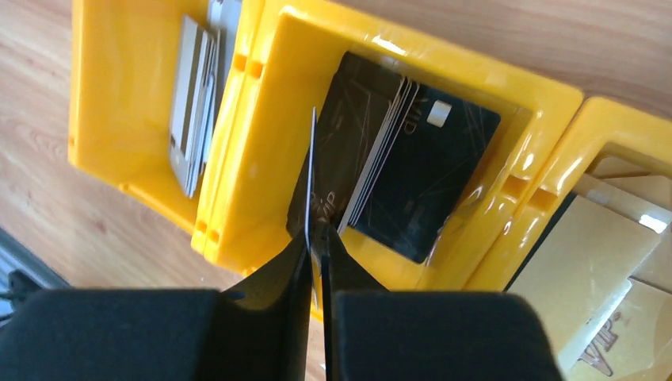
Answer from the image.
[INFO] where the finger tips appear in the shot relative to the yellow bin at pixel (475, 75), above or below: below
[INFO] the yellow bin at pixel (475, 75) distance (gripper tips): 8.6 cm
